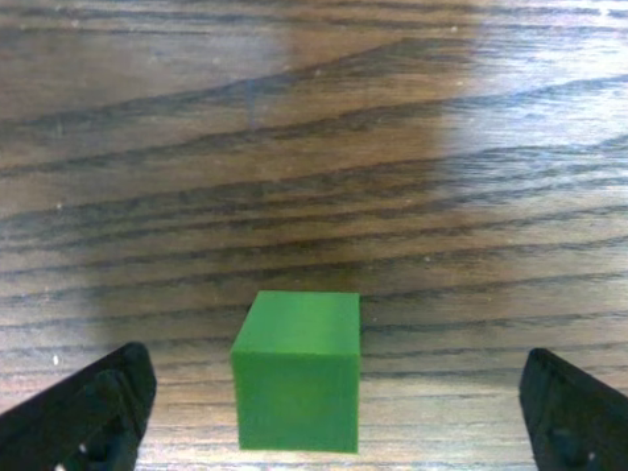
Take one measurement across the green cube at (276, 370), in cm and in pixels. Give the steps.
Physical size: about 2.5 cm
Endpoints: (232, 370), (359, 372)
Apparent size = sqrt((359 - 232)^2 + (372 - 370)^2) = 127 px
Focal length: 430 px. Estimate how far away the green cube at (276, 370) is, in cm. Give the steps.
Distance from the camera = focal length * physical size / apparent size = 430 * 2.5 / 127 = 8.5 cm
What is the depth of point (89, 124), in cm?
9.8
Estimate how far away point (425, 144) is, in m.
0.096
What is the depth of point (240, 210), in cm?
10.3
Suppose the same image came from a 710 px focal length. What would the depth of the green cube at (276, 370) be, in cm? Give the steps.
Distance from the camera = focal length * physical size / apparent size = 710 * 2.5 / 127 = 14.0 cm
